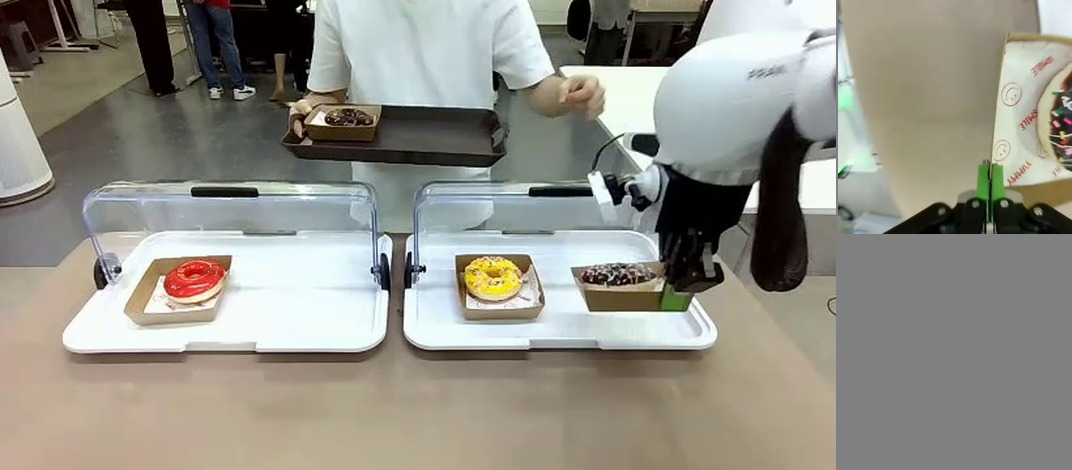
[request] Camera-to-brown paper tray at (1023, 118) range? (in cm) Leave out the unit.
[reply] 15.0
[request] Please report the distance between the lens and pixel (1007, 200). (in cm) Leave out the unit.
[reply] 10.0
[request] Say the depth of pixel (929, 79). (in cm) Leave out the unit.
[reply] 29.0
[request] is pixel (838, 23) further away than 30 cm from cam
[reply] yep
[request] How far from the camera would you say pixel (1048, 64) is? (in cm) Leave out the unit.
[reply] 14.0
